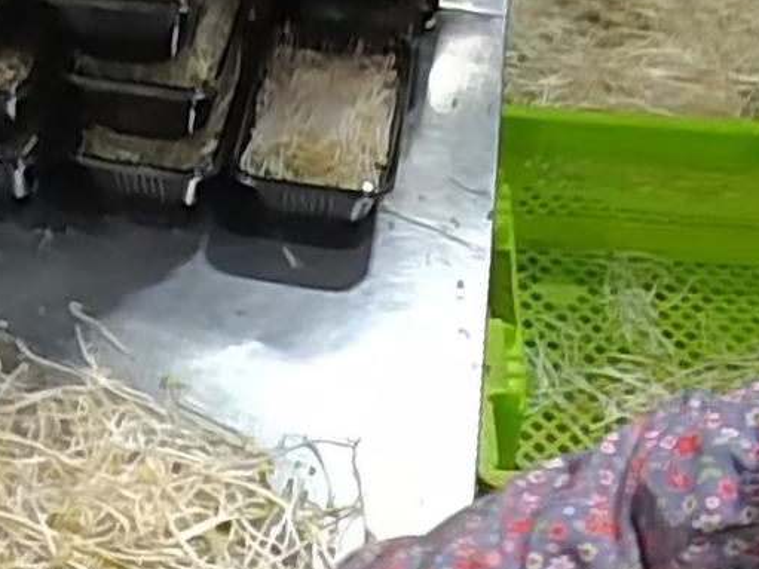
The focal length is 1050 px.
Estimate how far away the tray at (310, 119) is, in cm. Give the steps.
Edge pixels: (339, 35), (302, 228)
Physical span: about 15.6 cm
Apparent span = sqrt((339 - 302)^2 + (228 - 35)^2) = 197 px
Distance = focal length * physical span / apparent span = 1050 * 15.6 / 197 = 83.1 cm
